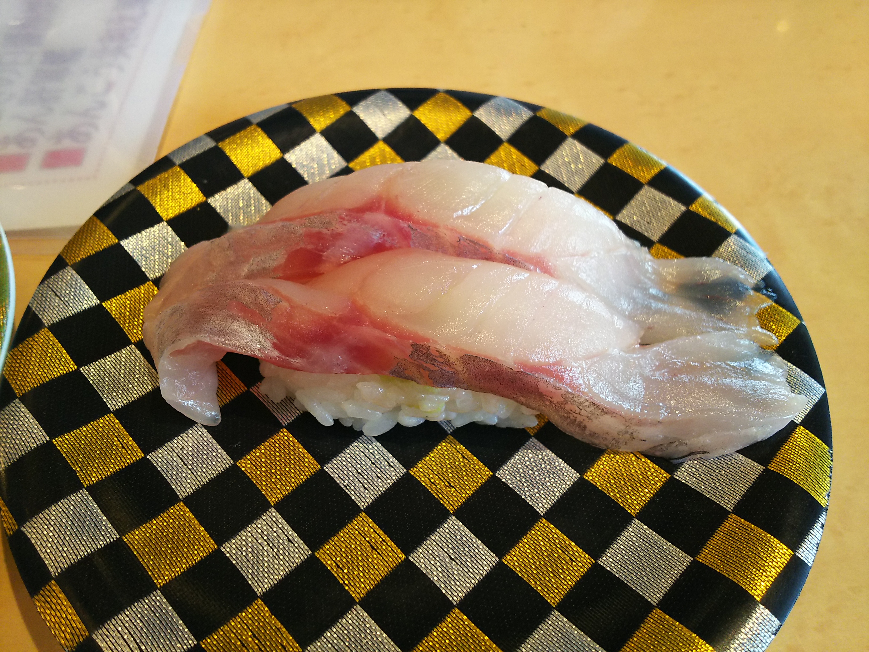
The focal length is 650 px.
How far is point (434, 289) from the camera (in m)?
0.107
